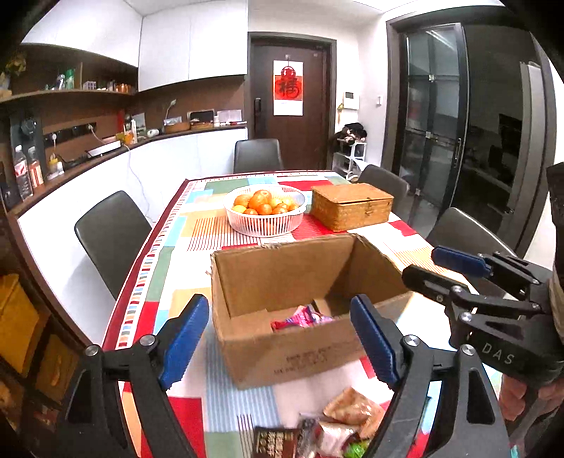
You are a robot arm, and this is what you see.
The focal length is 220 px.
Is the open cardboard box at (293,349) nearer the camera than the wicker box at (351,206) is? yes
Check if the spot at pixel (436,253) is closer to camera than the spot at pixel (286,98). yes
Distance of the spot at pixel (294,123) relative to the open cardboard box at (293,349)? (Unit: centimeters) 244.1 centimetres
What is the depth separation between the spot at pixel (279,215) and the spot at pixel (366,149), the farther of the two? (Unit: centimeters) 148.5 centimetres
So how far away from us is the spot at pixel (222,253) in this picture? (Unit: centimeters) 28.9 centimetres
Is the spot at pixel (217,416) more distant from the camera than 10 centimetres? yes
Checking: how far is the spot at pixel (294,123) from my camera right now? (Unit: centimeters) 218.5 centimetres
